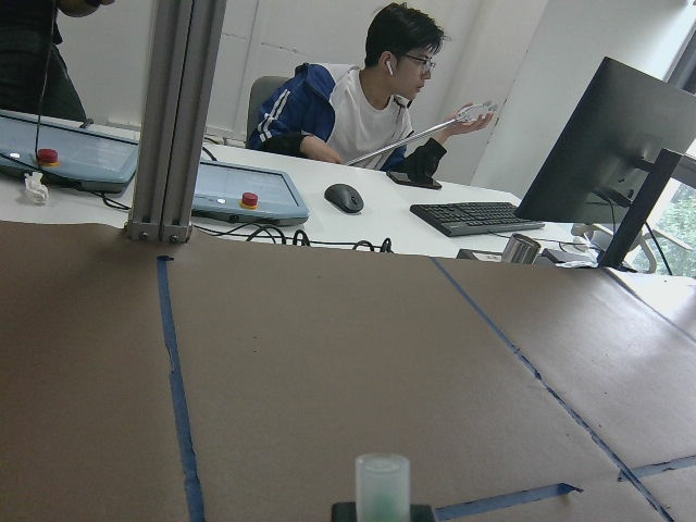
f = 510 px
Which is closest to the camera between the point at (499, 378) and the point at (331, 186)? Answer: Looks like the point at (499, 378).
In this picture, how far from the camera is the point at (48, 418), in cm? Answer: Looks like 35.1 centimetres.
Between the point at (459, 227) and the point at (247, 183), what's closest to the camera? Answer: The point at (247, 183), I think.
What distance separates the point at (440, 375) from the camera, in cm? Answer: About 53.0 centimetres.
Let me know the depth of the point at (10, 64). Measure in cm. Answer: That's 120.4 centimetres.
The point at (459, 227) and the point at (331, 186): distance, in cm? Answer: I'd say 32.0 centimetres.
